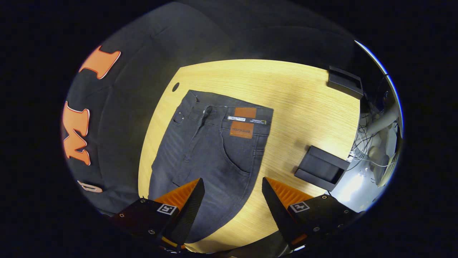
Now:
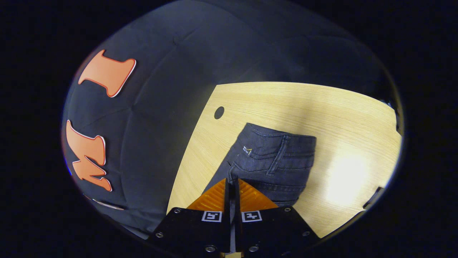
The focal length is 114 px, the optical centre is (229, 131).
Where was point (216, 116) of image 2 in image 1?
[173, 90]
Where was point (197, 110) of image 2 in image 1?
[161, 87]
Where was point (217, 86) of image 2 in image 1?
[180, 68]
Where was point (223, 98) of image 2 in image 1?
[183, 76]
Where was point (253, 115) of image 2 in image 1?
[195, 85]
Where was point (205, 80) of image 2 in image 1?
[171, 64]
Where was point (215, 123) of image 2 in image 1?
[172, 95]
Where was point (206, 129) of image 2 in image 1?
[165, 100]
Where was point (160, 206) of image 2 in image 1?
[131, 182]
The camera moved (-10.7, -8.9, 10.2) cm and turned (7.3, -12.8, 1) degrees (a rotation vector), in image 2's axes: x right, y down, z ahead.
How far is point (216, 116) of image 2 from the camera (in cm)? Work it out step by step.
In image 1: (173, 90)
Lens distortion: too large to triangulate
Estimated depth ≈ 44.3 cm
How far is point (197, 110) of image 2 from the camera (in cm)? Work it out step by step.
In image 1: (161, 87)
Lens distortion: too large to triangulate
Estimated depth ≈ 52.5 cm
